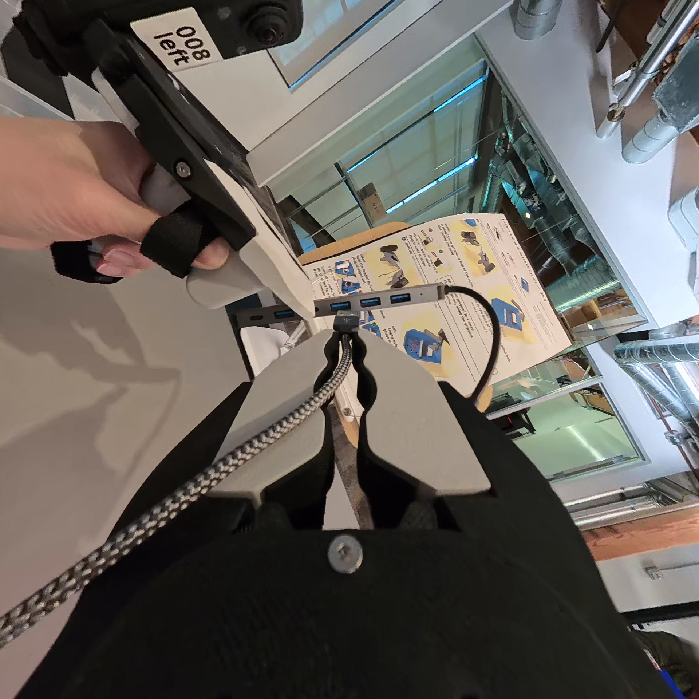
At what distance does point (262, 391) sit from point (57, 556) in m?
0.255

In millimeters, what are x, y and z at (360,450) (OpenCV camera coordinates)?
(3, 26, 76)

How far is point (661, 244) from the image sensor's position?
2131 millimetres

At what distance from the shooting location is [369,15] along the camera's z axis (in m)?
2.507

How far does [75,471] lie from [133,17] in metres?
0.297

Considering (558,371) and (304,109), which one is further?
(558,371)

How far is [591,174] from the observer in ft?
7.471

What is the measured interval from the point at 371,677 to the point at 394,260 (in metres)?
0.485

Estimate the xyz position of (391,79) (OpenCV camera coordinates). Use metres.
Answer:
(0.387, -2.461, 2.674)

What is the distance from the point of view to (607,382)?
3.253 m

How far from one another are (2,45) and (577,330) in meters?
4.430

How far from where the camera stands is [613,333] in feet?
7.492

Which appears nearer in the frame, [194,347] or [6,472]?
[6,472]

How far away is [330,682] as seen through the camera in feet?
0.124

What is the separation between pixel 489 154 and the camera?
4646 mm

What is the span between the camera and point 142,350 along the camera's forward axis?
334 mm

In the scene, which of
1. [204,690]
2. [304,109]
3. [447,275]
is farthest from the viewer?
[304,109]

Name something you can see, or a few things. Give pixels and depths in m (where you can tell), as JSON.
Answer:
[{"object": "silver USB plug", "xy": [346, 320], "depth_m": 0.146}, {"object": "hub", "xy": [378, 302], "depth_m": 0.184}, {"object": "braided cable", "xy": [264, 435]}]
